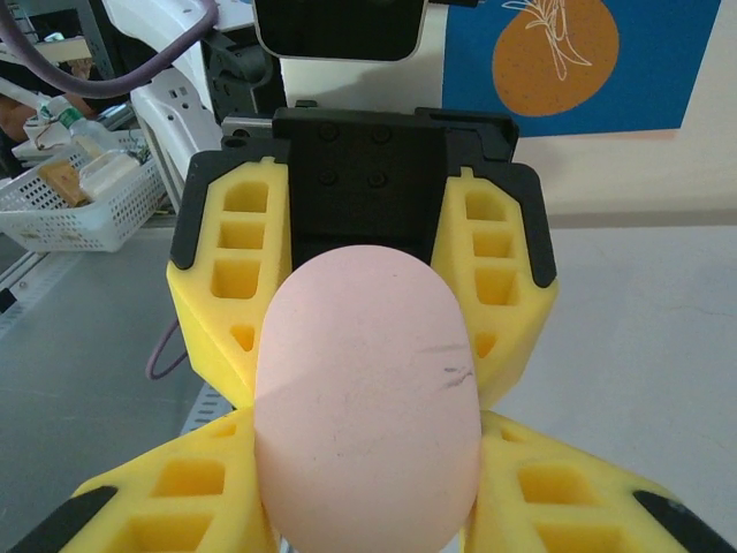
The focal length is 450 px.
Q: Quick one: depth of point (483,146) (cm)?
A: That's 13.7 cm.
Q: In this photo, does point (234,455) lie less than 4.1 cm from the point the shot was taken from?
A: no
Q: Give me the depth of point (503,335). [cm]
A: Estimated at 9.8 cm.
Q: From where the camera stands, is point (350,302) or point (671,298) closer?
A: Looks like point (350,302).
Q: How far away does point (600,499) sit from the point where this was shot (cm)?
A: It's about 6.0 cm away.
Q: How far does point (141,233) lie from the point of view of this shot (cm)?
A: It's about 83.0 cm away.
